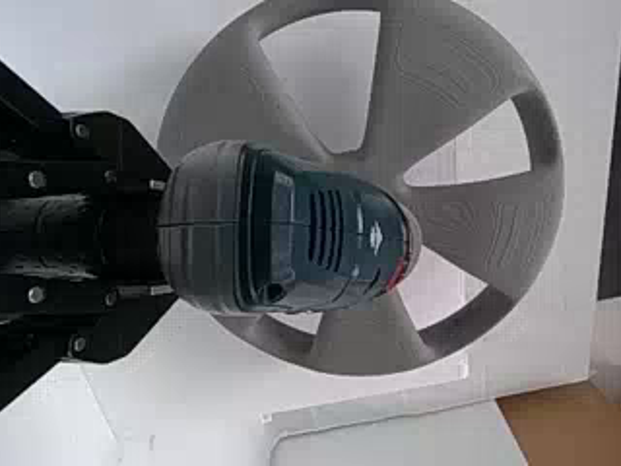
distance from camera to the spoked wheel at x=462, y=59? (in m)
0.240 metres

